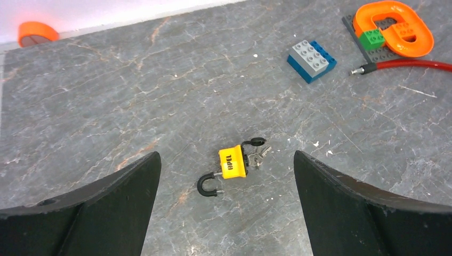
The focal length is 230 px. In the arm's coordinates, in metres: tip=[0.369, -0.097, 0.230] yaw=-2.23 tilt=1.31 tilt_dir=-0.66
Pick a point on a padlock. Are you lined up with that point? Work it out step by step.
Padlock: at (234, 162)
Where the gripper would land if it went straight down: (228, 200)
Offset right in the image ≈ 0.010 m
Offset up in the image ≈ 0.051 m
Image right, in the arm's axes = (cos(yaw), sin(yaw)) = (cos(-2.23), sin(-2.23)) = (-0.612, -0.790)
Image up, in the arm's axes = (-sin(yaw), cos(yaw)) = (0.790, -0.612)
Move = offset right * image right + offset up * image up = 0.010 * (-0.612, -0.790) + 0.051 * (0.790, -0.612) = (0.034, -0.039) m
Target = tip + move = (0.369, -0.097) + (0.034, -0.039) = (0.403, -0.136) m
Length of the move = sqrt(0.034^2 + (-0.039)^2) = 0.052 m
Lined up (within 0.02 m)? 0.052 >= 0.02, so no
